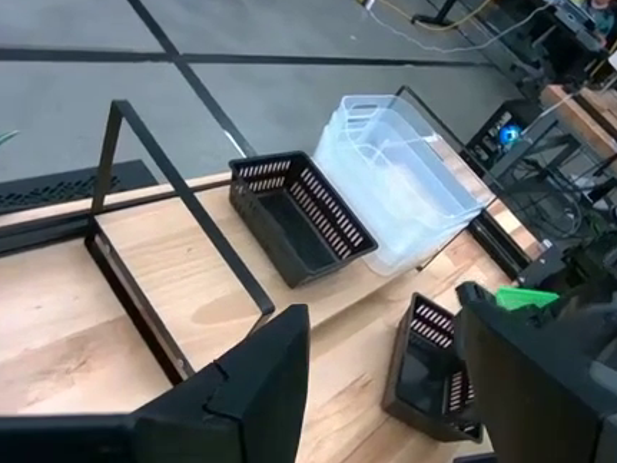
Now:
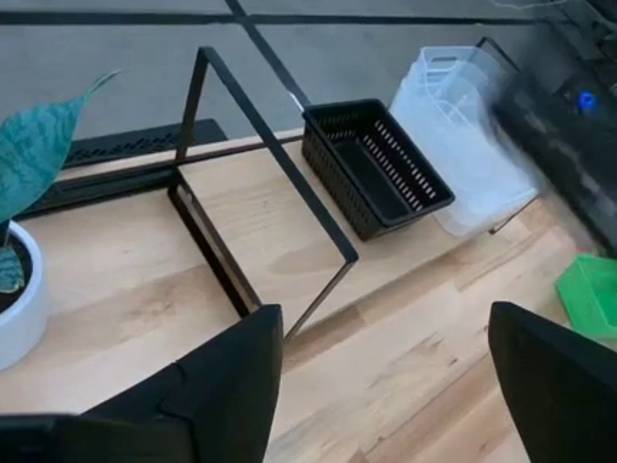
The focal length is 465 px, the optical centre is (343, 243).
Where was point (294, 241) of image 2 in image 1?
[217, 289]
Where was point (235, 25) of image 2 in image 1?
[168, 63]
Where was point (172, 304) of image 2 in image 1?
[87, 360]
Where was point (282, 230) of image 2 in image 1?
[206, 277]
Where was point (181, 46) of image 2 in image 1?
[110, 84]
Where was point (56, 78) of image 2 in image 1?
out of view
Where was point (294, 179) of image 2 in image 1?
[208, 231]
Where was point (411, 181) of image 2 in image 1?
[338, 228]
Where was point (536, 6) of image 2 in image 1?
[460, 50]
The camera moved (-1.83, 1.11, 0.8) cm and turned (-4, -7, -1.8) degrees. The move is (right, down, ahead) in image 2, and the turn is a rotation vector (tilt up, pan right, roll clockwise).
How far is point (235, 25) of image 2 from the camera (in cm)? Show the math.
In image 1: (168, 63)
Lens distortion: small
Corrected for the turn = (168, 63) rotated by (4, 7, 1.8) degrees = (232, 28)
Disparity in x = 232 - 235 = -3 px, too small to triangulate
Estimated depth ≈ 212.0 cm
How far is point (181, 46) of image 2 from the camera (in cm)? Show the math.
In image 1: (110, 84)
Lens distortion: small
Corrected for the turn = (110, 84) rotated by (4, 7, 1.8) degrees = (178, 50)
Disparity in y = 50 - 46 = 4 px, too small to triangulate
Estimated depth ≈ 188.3 cm
